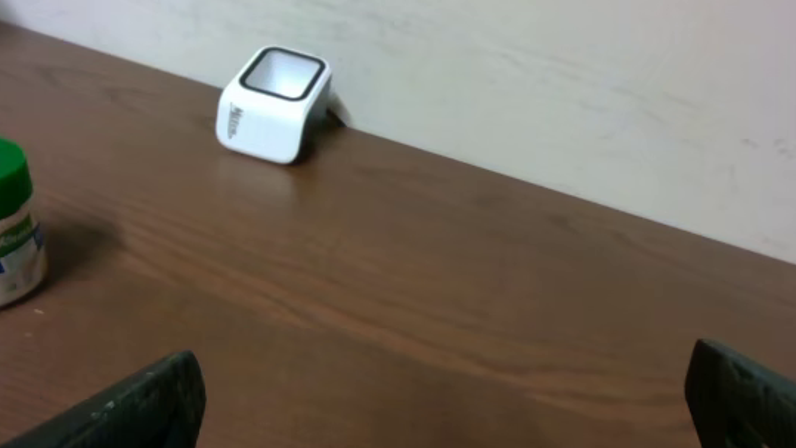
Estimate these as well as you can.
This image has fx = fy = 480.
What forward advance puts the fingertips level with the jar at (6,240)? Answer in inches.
6.0 in
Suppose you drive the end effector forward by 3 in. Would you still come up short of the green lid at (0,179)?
yes
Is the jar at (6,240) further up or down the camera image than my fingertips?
up
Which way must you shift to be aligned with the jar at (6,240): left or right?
left
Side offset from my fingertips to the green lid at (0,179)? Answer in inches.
8.9 in to the left
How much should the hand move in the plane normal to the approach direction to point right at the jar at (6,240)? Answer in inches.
9.2 in to the left and 1.9 in down
